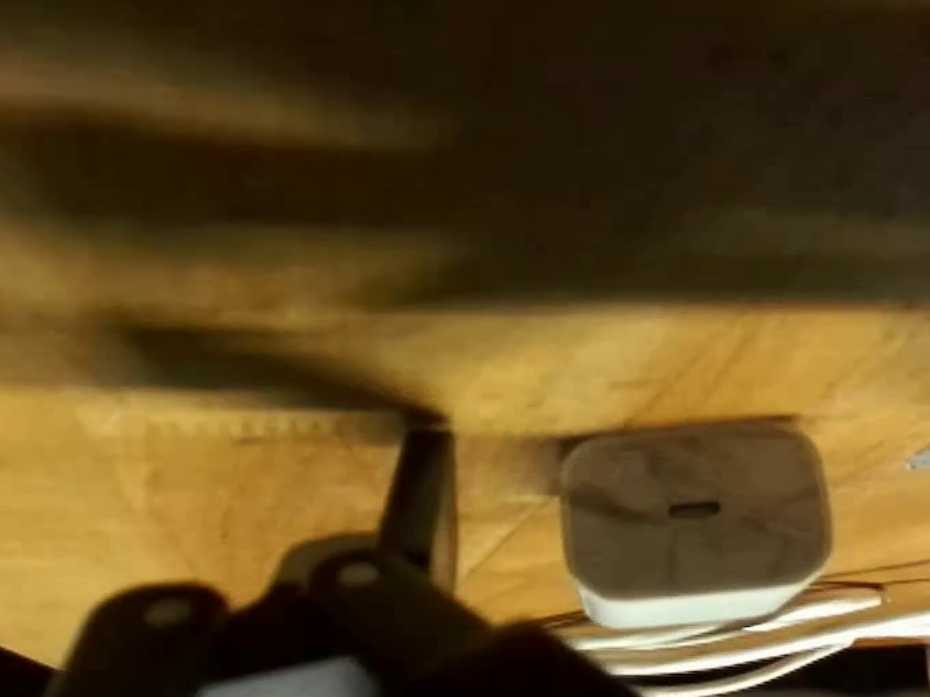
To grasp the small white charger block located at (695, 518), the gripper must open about 4.1 centimeters.
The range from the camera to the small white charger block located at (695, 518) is 15.5 centimeters.
